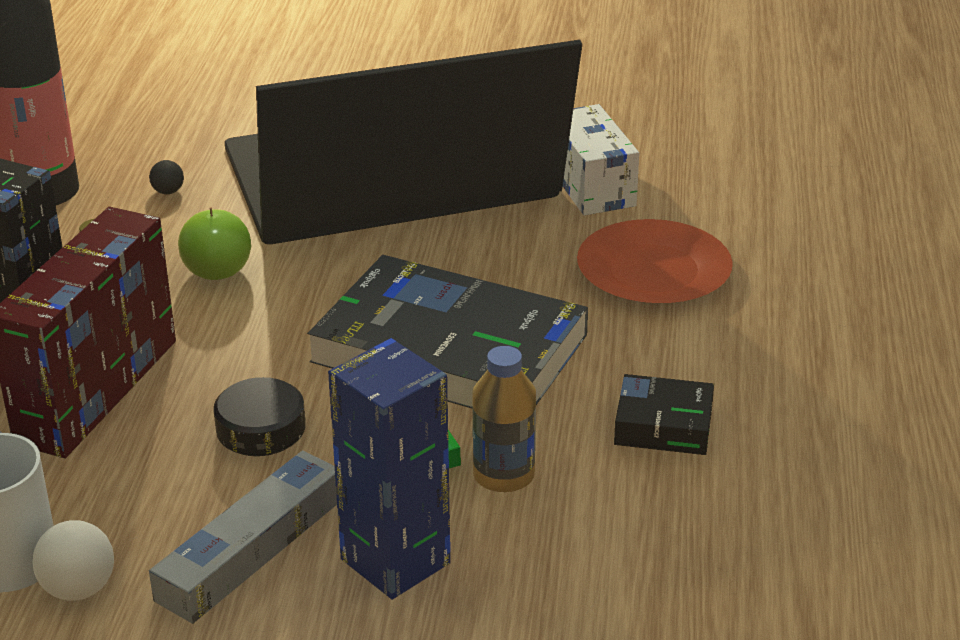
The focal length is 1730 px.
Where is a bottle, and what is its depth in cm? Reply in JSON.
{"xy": [504, 423], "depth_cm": 152.9}
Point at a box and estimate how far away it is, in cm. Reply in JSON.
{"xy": [391, 466], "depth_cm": 138.0}
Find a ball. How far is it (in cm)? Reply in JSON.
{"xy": [73, 560], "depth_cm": 142.1}
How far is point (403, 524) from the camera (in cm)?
142.5
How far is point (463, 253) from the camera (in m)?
1.905
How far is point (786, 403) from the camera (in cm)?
168.1
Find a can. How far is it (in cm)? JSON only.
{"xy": [259, 416], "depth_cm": 161.0}
